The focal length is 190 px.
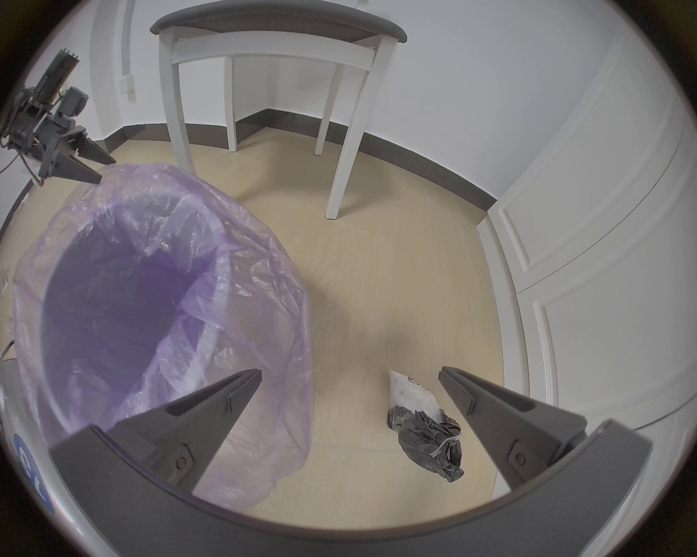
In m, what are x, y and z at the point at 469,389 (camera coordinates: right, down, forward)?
(0.053, 0.048, 0.066)

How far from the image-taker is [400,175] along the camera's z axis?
0.744 metres

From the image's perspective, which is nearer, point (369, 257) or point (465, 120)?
point (369, 257)

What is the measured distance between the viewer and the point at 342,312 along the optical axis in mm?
376

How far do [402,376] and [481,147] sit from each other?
0.925 meters

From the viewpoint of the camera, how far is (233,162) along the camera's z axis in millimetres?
520

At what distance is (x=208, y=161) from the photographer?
497 millimetres

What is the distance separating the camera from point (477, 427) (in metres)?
0.056

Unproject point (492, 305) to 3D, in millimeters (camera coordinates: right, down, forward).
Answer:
(462, 87, 511)

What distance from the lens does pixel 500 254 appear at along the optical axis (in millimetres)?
550

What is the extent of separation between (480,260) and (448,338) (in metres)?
0.379

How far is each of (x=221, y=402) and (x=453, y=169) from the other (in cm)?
102.1

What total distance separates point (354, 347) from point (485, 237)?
26.98 inches

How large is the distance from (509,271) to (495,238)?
0.536ft

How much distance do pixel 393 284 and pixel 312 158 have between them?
561 mm

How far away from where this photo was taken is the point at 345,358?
1.093 feet

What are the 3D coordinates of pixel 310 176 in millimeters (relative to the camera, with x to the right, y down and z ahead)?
(-125, -335, 569)

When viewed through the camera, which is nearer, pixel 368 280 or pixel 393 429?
pixel 393 429

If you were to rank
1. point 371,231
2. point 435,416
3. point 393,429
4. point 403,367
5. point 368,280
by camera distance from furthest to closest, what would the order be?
point 371,231 → point 368,280 → point 403,367 → point 393,429 → point 435,416

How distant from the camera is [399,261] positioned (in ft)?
1.590

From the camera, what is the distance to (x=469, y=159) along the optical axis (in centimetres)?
65.9

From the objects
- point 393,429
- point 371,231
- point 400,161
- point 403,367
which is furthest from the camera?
point 400,161

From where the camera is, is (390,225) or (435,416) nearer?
(435,416)
